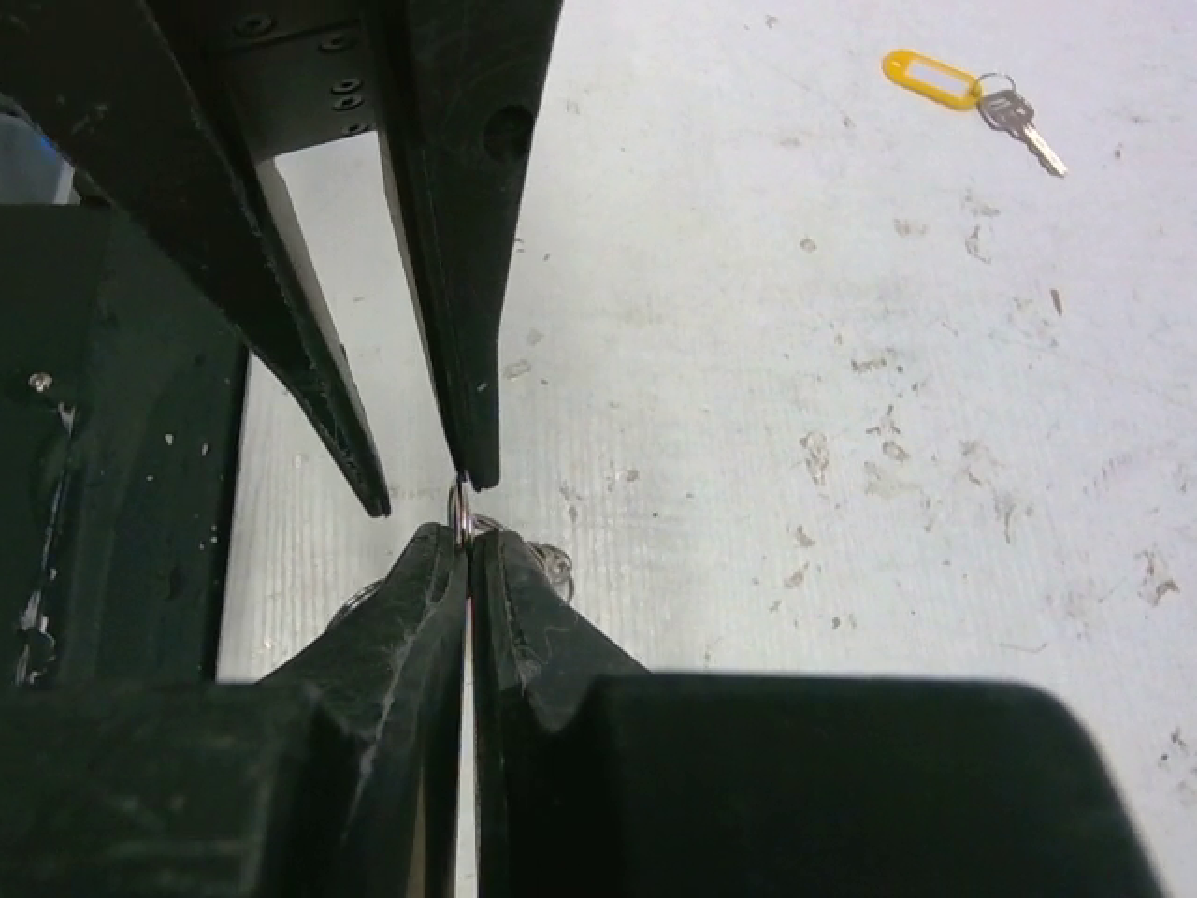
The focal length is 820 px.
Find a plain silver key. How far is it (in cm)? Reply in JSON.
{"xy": [1005, 107], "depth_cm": 39.2}
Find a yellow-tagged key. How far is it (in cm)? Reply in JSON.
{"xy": [917, 73], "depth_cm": 39.9}
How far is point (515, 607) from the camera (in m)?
0.102
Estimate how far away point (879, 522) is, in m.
0.311
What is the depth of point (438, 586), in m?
0.115
